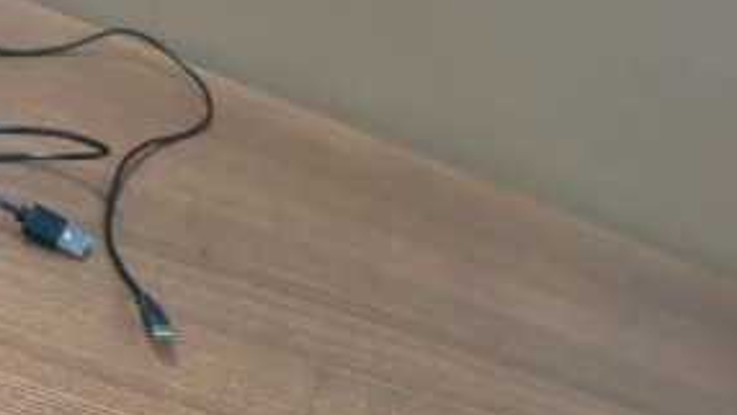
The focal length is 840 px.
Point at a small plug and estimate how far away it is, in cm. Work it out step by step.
Location: (50, 230)
Edge pixels: (23, 217), (87, 249)
Apparent size = √((87 − 23)² + (249 − 217)²) = 72 px
Actual size ≈ 3.3 cm
Depth = focal length × actual size / apparent size = 840 × 3.3 / 72 = 38.5 cm
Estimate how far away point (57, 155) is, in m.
0.446
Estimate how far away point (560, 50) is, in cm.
61.0
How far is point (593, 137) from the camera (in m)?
0.645
